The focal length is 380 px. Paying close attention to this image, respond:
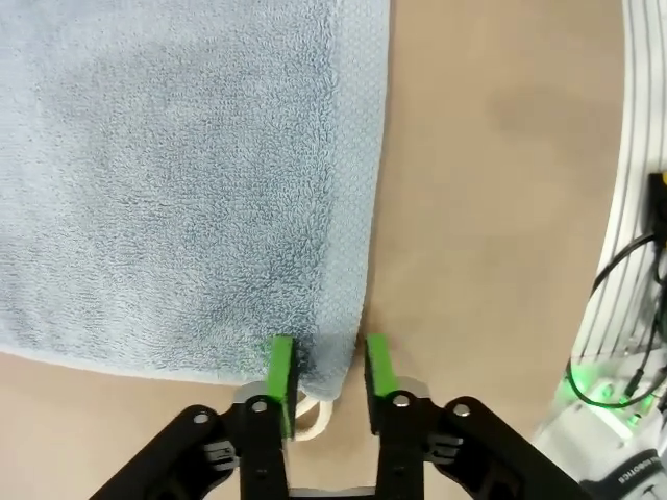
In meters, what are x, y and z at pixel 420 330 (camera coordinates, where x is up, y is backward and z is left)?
(-0.032, -0.160, -0.039)

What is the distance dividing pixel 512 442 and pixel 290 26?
15.1cm

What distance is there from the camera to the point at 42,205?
0.127 metres

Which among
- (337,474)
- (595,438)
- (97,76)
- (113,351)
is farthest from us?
(595,438)

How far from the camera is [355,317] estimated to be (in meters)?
0.155

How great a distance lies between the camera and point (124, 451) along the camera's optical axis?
173 mm

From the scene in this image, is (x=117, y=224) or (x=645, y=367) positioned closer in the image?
(x=117, y=224)

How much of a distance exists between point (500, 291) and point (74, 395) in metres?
0.220

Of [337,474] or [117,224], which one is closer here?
[117,224]

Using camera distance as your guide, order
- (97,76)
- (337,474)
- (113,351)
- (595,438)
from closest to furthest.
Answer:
(97,76), (113,351), (337,474), (595,438)

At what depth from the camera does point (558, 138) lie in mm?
137

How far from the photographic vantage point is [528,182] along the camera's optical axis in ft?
0.469

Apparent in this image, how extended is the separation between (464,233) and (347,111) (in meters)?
0.067

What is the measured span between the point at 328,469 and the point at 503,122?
19.1 centimetres

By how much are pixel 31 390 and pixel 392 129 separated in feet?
0.751

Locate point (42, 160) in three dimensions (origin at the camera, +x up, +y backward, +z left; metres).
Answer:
(0.040, -0.121, 0.121)

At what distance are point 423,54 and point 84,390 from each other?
21.9cm

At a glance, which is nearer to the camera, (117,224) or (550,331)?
(117,224)

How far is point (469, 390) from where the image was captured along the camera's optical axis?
17.5cm

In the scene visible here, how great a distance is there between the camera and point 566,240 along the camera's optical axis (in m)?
0.153

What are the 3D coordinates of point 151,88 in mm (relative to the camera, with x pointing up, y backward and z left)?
(63, -119, 66)

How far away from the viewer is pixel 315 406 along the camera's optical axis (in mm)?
172

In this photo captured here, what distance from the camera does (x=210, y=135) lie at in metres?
0.127
